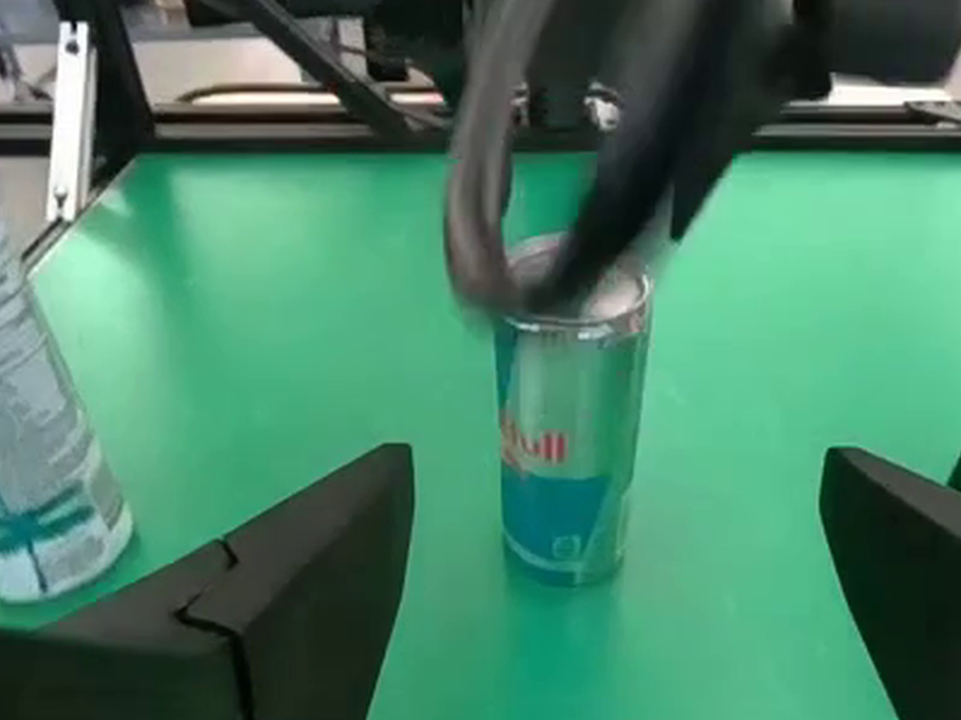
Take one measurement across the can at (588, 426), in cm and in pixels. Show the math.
True size ≈ 5.0 cm
Edge pixels: (499, 426), (639, 426)
Apparent size = 639 - 499 = 140 px
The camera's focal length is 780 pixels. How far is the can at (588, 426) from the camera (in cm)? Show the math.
Depth = focal length * true size / apparent size = 780 * 5.0 / 140 = 27.9 cm
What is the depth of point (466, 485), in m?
0.364
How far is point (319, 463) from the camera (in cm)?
37.3
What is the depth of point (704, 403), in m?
0.413
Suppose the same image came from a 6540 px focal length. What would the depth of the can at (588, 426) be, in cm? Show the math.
Depth = focal length * true size / apparent size = 6540 * 5.0 / 140 = 233.6 cm
